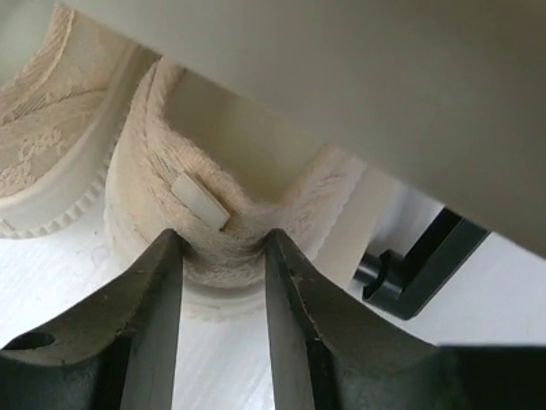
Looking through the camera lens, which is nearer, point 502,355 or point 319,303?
point 502,355

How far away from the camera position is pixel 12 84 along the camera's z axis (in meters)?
0.143

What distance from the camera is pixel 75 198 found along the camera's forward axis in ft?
0.638

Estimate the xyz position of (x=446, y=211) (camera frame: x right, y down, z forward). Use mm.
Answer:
(72, 3, 223)

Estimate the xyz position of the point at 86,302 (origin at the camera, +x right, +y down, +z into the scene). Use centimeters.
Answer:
(-3.3, 1.7, 9.1)

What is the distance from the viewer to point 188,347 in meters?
0.242

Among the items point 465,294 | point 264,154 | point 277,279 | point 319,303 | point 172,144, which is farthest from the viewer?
point 465,294

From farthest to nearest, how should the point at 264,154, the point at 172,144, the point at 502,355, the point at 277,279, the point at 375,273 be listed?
the point at 375,273
the point at 264,154
the point at 172,144
the point at 277,279
the point at 502,355

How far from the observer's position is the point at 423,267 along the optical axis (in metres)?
0.222

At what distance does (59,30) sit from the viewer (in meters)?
0.150

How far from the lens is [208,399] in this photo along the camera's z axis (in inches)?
9.49

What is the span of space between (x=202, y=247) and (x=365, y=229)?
0.101m

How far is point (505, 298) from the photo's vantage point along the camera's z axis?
0.856 feet

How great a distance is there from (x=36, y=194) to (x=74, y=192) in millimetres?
18

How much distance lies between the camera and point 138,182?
14.8 centimetres

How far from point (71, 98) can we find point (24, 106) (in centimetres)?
1.7

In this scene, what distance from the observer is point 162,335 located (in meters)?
0.094

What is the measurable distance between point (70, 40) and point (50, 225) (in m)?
0.078

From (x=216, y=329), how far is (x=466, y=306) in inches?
4.69

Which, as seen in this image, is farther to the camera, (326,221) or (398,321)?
(398,321)

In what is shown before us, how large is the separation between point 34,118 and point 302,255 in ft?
0.304

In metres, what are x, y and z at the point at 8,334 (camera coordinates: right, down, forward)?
(-0.121, 0.059, 0.234)
